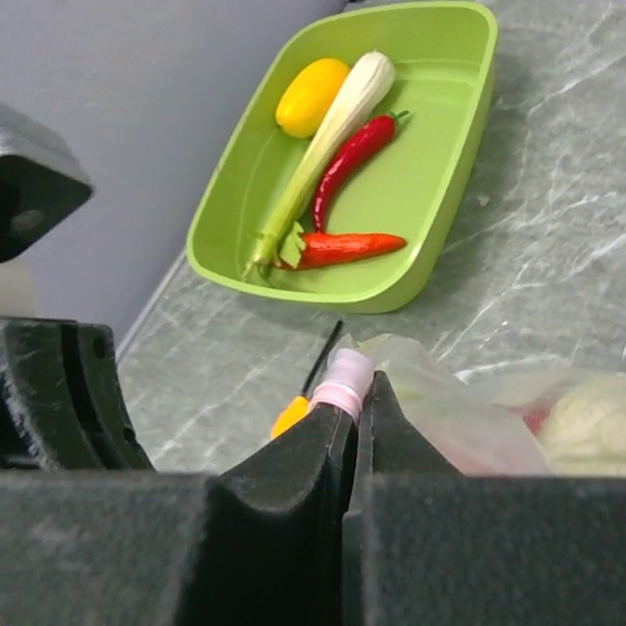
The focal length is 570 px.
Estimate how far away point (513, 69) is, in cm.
62.0
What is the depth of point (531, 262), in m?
0.514
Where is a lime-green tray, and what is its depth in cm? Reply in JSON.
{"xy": [399, 198], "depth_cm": 60.1}
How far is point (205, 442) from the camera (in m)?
0.575
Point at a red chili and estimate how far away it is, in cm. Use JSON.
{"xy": [376, 133], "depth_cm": 62.4}
